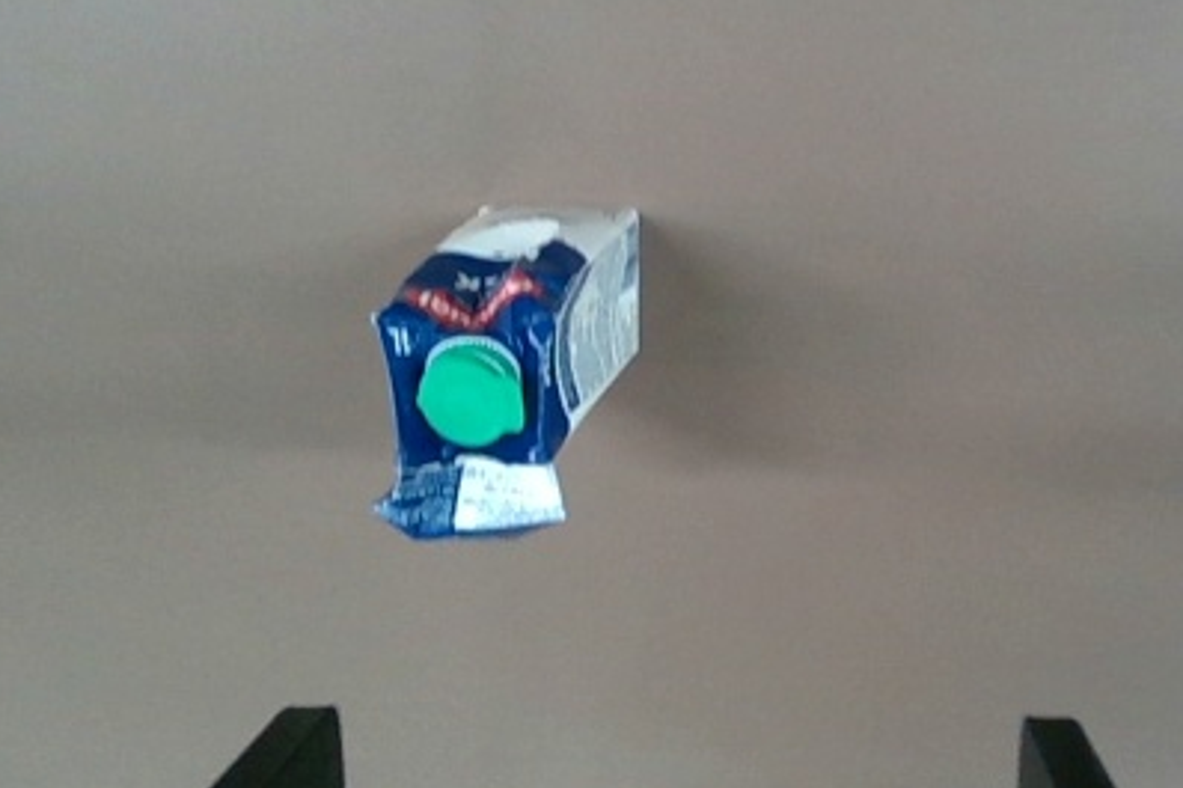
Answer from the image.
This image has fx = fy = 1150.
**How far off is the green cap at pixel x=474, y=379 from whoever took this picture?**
That's 360 millimetres.

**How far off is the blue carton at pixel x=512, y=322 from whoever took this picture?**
That's 372 millimetres.

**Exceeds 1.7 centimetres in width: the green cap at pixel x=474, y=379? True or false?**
true

